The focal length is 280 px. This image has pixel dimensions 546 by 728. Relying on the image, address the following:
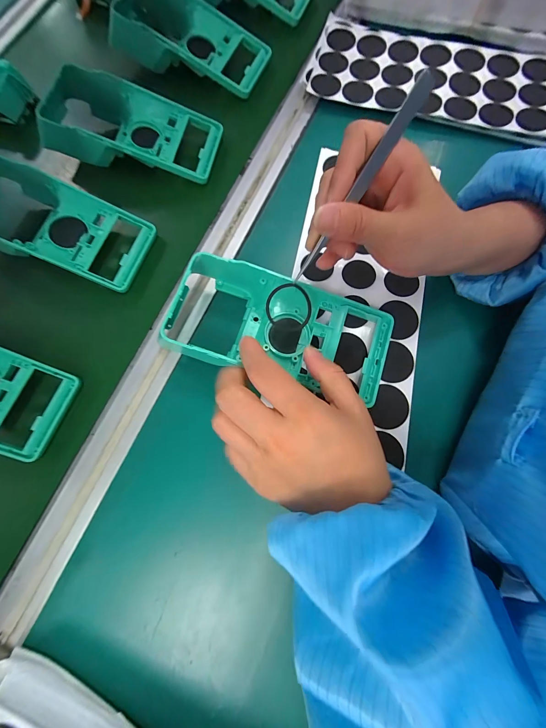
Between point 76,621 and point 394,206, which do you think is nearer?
point 394,206

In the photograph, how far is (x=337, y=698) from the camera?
0.126 m

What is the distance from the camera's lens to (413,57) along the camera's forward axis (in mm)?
334

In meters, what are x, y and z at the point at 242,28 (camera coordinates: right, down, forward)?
(-0.037, -0.413, 0.342)

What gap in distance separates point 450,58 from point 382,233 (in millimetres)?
349

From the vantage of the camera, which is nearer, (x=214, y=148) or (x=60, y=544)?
(x=60, y=544)

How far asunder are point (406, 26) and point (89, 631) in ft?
2.297

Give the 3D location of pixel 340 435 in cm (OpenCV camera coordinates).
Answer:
(3.6, 3.9, 15.1)

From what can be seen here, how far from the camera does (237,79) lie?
334mm

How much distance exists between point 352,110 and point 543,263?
0.266 m

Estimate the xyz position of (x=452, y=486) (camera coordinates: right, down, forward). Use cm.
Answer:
(12.7, 8.6, 19.6)

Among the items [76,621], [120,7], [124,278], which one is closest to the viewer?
[76,621]

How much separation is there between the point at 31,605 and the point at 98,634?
57 millimetres

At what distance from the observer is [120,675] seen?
199mm

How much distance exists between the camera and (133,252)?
282 millimetres

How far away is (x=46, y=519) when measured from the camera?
0.761 feet

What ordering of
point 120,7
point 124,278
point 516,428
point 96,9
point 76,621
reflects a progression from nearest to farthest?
point 516,428 → point 76,621 → point 124,278 → point 120,7 → point 96,9

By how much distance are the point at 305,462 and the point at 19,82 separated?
54.1 cm

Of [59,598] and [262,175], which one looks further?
[262,175]

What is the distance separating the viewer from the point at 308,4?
38.5 centimetres

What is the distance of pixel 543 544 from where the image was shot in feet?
0.409

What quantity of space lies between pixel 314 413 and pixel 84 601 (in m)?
0.238

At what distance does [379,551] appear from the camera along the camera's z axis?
0.117 meters
